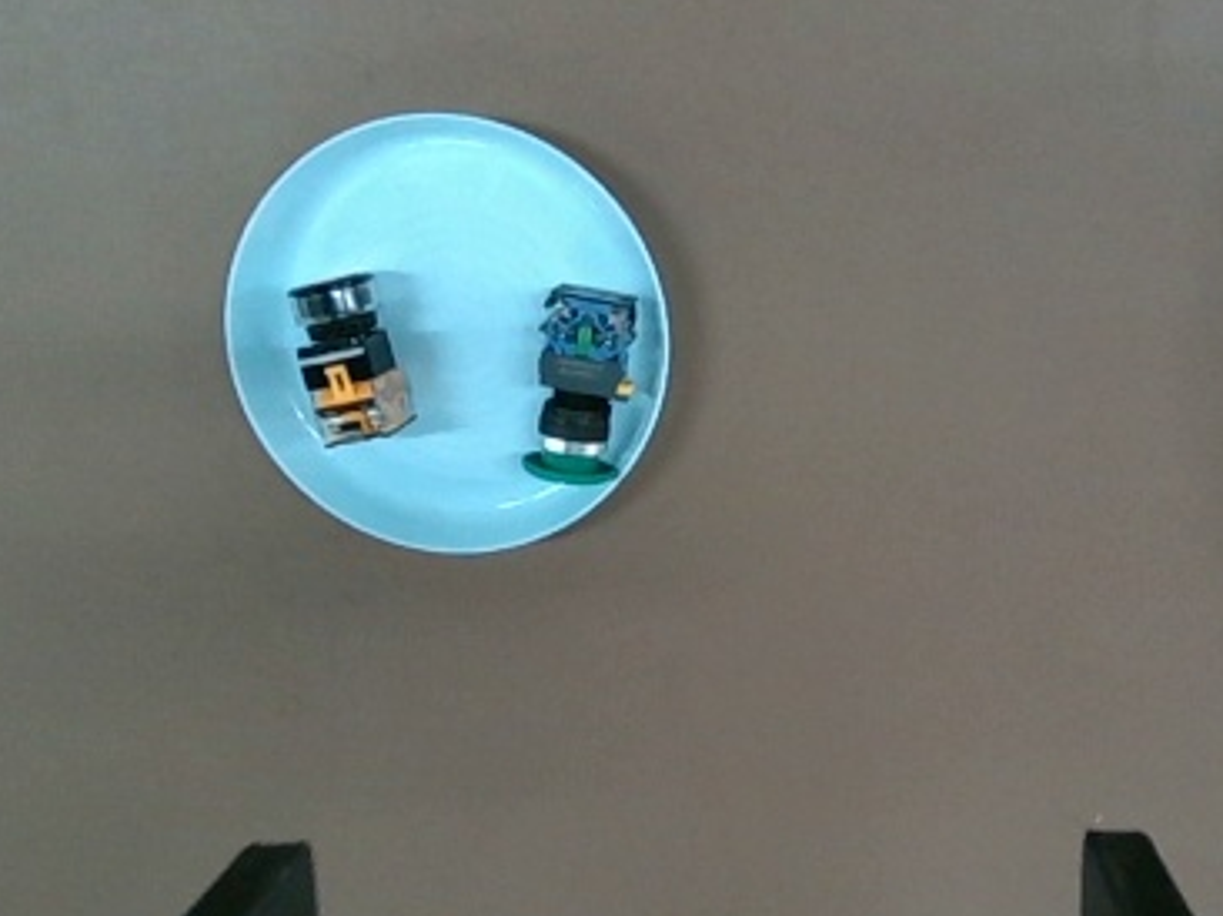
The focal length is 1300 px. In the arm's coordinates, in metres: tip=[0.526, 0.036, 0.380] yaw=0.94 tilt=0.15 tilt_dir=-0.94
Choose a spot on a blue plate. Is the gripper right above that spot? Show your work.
Blue plate: pixel (462, 208)
Going straight down, the gripper lands at: (805, 309)
Error right in the image ≈ -0.140 m
Error up in the image ≈ 0.045 m
Image right, in the arm's axes = (cos(yaw), sin(yaw)) = (cos(0.94), sin(0.94)) = (0.590, 0.808)
Image up, in the arm's axes = (-sin(yaw), cos(yaw)) = (-0.808, 0.590)
Move = error right × image right + error up × image up = -0.140 × (0.590, 0.808) + 0.045 × (-0.808, 0.590) = (-0.119, -0.087) m
Goal = tip + move = (0.526, 0.036) + (-0.119, -0.087) = (0.407, -0.051) m
Distance to move = √((-0.119)² + (-0.087)²) = 0.147 m
Lined up (within 0.02 m)? 0.147 ≥ 0.02, so no
